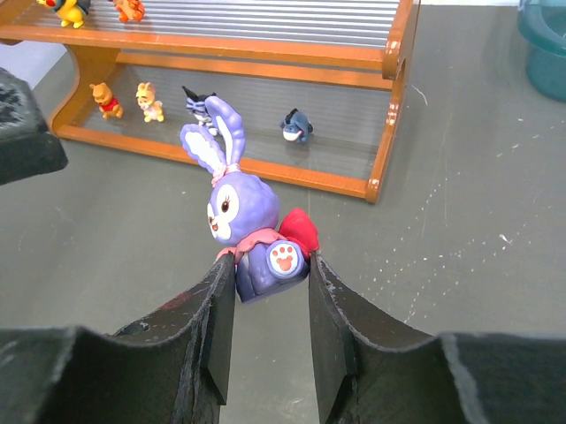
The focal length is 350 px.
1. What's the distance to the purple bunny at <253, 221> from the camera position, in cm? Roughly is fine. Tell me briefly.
Around 14 centimeters.
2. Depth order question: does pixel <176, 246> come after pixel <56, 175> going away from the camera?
no
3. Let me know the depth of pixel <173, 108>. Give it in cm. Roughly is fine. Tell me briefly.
52 centimeters from the camera.
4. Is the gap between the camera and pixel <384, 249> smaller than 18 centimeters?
no
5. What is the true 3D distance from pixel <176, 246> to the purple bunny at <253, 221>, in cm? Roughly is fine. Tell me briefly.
Looks like 30 centimeters.
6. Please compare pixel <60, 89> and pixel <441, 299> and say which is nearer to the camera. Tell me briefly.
Going with pixel <441, 299>.
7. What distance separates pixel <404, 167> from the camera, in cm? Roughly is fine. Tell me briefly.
I'd estimate 41 centimeters.
